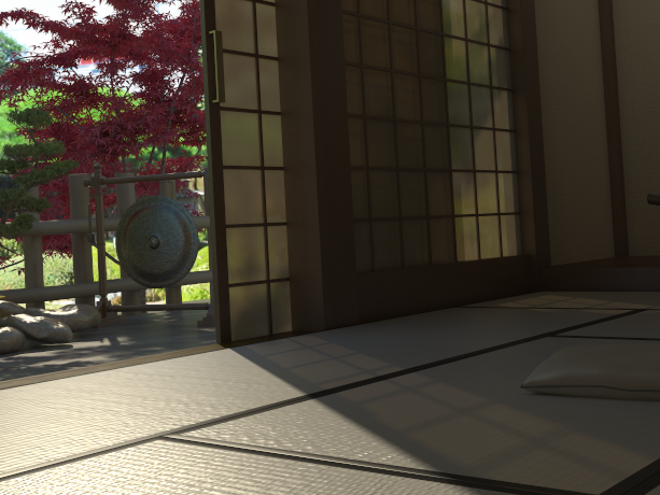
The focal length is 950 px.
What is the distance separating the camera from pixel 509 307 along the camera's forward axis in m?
4.81

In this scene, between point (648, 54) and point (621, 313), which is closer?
point (621, 313)

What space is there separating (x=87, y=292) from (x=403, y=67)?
2834 millimetres

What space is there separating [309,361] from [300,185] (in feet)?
3.97

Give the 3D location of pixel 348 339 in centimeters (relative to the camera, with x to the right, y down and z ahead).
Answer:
(7, 36, 377)

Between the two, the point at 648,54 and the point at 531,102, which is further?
the point at 648,54

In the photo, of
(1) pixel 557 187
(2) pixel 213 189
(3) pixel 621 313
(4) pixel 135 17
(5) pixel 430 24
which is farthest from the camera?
(4) pixel 135 17

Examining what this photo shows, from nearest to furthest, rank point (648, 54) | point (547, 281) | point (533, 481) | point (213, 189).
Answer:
point (533, 481)
point (213, 189)
point (547, 281)
point (648, 54)

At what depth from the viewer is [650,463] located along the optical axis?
1.70m

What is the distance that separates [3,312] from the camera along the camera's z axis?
5.46 m

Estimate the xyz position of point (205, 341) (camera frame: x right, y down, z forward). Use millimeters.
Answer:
(-645, 484, 4939)

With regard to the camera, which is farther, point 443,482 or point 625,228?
point 625,228

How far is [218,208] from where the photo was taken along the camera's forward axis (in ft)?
13.0

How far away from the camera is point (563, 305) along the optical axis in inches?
188

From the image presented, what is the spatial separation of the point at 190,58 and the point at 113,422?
18.7 ft

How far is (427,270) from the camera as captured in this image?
492cm

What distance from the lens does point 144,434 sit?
2.15 metres

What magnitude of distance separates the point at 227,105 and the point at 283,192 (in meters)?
0.50

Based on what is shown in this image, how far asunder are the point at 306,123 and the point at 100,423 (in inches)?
85.6

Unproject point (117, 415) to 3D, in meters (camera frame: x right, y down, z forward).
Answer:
(-0.53, 0.42, 2.38)

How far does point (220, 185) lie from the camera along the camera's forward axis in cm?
397

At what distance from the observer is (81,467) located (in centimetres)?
186

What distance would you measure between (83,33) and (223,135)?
14.0 ft
